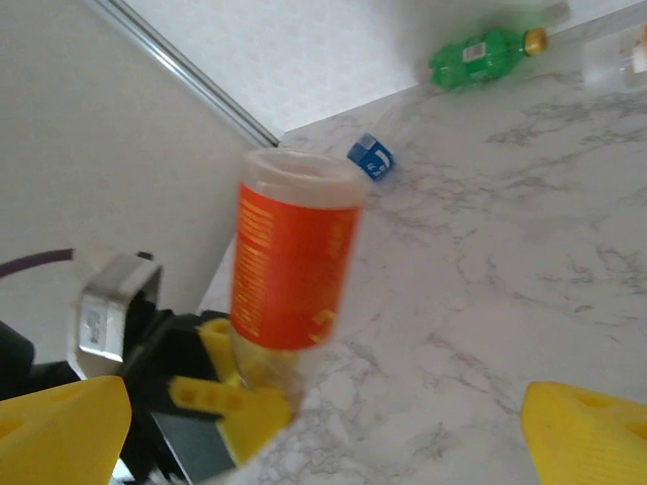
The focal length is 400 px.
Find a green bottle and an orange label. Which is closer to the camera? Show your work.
Green bottle: pixel (488, 56), depth: about 52.5 cm
Orange label: pixel (293, 250), depth: about 16.2 cm
Compare the depths: 16.2 < 52.5
Closer: orange label
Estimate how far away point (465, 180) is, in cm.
50.9
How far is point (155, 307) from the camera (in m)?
0.239
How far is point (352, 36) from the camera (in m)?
0.652
